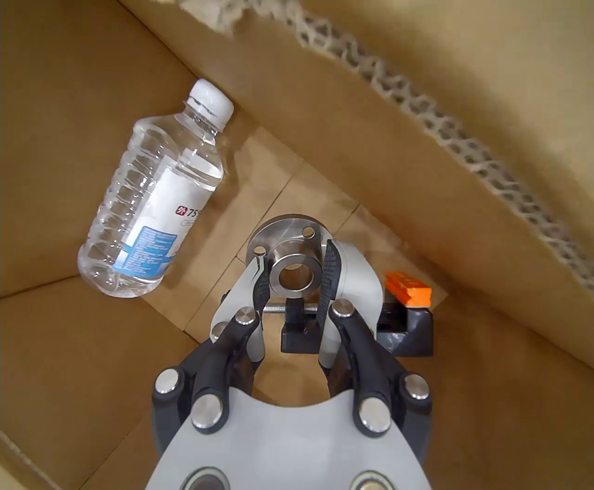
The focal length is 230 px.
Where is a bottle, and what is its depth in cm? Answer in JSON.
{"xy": [153, 195], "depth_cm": 15.6}
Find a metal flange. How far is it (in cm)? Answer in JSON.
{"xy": [283, 234], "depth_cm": 14.8}
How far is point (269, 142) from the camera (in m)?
0.201
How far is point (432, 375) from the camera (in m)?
0.172
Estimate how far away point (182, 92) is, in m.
0.159
